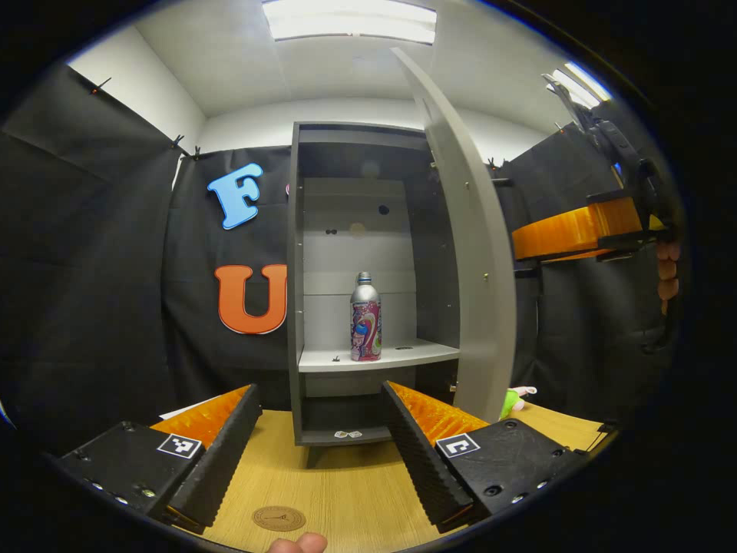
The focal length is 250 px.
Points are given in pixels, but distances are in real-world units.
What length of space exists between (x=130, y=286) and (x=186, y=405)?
604mm

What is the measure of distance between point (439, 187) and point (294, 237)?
384 millimetres

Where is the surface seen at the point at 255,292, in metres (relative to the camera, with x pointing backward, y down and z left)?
(-0.802, 0.064, 0.399)

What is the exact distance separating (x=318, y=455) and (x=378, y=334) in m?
0.409

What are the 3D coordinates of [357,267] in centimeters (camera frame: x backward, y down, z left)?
(-73.8, -3.0, 3.3)

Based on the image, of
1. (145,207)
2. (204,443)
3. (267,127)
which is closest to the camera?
(204,443)

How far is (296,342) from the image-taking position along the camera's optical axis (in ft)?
1.395

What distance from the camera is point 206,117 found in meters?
1.353

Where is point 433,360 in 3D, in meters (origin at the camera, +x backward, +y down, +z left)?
(-0.461, 0.190, -0.137)

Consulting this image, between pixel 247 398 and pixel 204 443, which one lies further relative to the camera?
pixel 247 398

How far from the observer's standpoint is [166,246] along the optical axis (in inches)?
28.65

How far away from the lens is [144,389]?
1.675 feet

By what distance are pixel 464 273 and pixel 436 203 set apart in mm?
242

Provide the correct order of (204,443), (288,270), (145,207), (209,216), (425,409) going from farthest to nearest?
(209,216), (145,207), (288,270), (425,409), (204,443)

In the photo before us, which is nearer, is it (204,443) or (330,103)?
(204,443)

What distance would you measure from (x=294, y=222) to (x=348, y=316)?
15.35 inches

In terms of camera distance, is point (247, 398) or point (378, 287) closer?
point (247, 398)

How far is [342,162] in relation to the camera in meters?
0.627

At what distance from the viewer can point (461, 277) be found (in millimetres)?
478

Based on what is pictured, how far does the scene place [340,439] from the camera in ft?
1.312

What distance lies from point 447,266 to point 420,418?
49.9cm

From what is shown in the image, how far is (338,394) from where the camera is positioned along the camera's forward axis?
641 mm

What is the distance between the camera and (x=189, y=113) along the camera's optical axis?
3.687 feet
